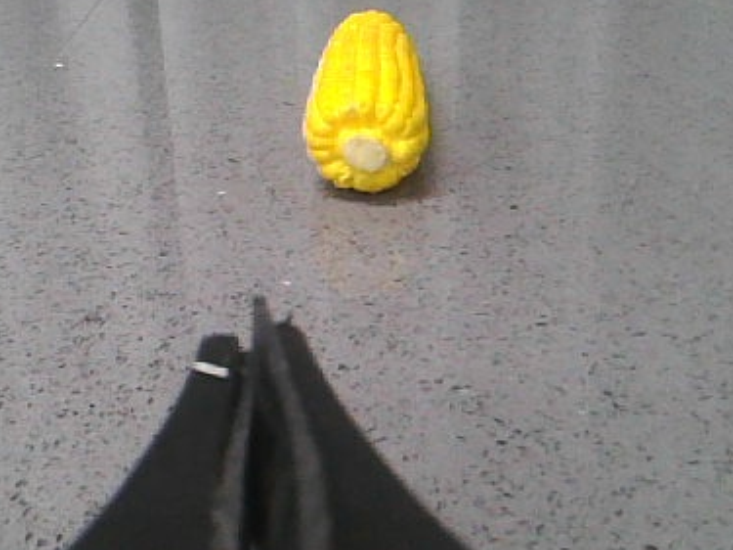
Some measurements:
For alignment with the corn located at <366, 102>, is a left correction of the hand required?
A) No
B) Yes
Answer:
A)
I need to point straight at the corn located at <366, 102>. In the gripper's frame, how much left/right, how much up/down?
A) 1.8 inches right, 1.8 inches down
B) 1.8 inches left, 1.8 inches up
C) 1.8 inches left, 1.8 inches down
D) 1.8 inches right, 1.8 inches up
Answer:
A)
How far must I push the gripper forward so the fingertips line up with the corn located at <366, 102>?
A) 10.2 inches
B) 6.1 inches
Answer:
A)
